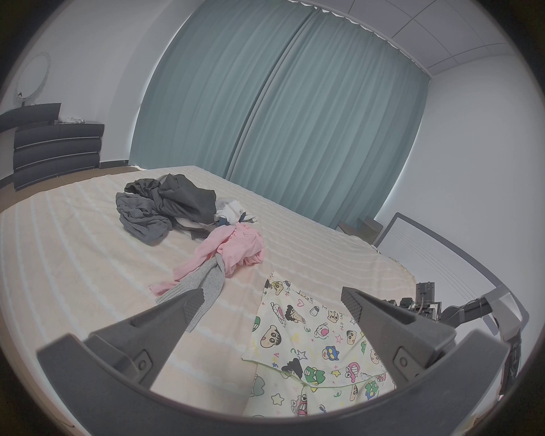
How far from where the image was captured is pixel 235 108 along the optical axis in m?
1.245

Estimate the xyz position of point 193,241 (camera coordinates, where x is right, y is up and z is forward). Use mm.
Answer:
(-247, -73, 427)

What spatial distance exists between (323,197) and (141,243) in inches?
59.22

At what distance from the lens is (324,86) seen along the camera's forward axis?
43.45 inches

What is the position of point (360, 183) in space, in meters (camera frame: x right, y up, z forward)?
(0.990, 0.387, 1.462)

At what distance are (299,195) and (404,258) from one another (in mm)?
1145

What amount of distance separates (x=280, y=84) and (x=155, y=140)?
1.625 metres

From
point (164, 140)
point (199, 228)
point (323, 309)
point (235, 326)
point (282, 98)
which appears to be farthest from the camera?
point (164, 140)

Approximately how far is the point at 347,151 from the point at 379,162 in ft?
1.475

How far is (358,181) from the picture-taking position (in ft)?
4.783

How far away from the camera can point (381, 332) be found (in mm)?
48

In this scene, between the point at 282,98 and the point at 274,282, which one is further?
the point at 282,98

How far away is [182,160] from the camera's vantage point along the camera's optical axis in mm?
1482

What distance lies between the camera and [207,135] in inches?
53.63

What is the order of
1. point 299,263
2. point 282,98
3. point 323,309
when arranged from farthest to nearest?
point 282,98
point 299,263
point 323,309

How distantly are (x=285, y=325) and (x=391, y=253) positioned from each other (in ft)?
4.355

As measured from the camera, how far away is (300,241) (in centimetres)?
77.8

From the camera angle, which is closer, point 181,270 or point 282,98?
point 181,270

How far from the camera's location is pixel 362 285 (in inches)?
23.49

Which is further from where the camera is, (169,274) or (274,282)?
(274,282)

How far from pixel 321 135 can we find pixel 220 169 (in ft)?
3.544

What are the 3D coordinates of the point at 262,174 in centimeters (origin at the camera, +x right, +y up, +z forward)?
(-10.1, 44.4, 146.5)

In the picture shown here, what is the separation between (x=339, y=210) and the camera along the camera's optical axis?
1594mm
